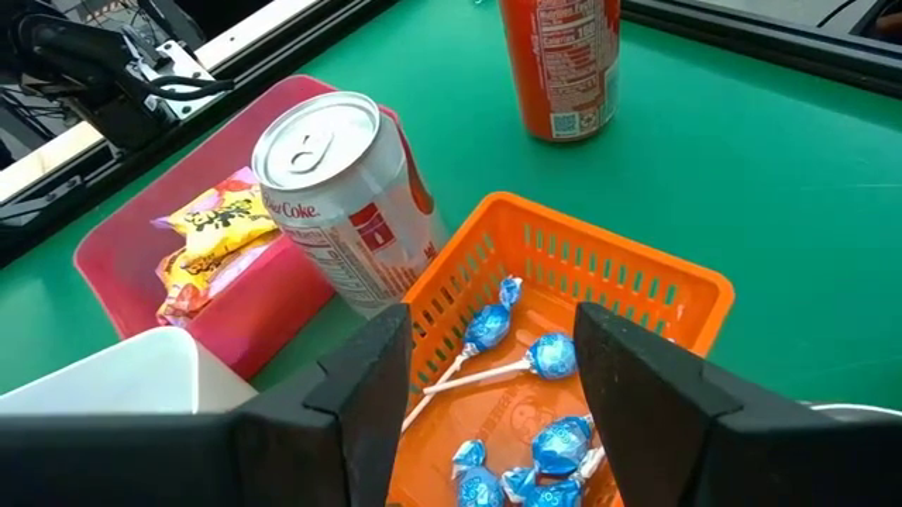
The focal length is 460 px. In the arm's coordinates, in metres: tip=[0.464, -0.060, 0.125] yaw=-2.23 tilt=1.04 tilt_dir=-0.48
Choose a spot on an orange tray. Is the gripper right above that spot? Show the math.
Orange tray: pixel (641, 282)
Spot straight below the gripper: (544, 446)
Offset right in the image ≈ 0.053 m
Offset up in the image ≈ 0.064 m
Image right, in the arm's axes = (cos(yaw), sin(yaw)) = (cos(-2.23), sin(-2.23)) = (-0.612, -0.790)
Image up, in the arm's axes = (-sin(yaw), cos(yaw)) = (0.790, -0.612)
Move = offset right × image right + offset up × image up = 0.053 × (-0.612, -0.790) + 0.064 × (0.790, -0.612) = (0.018, -0.081) m
New position = tip + move = (0.464, -0.060) + (0.018, -0.081) = (0.482, -0.141) m
Distance to move = √(0.018² + (-0.081)²) = 0.083 m
Lined up (within 0.02 m)? 0.083 ≥ 0.02, so no
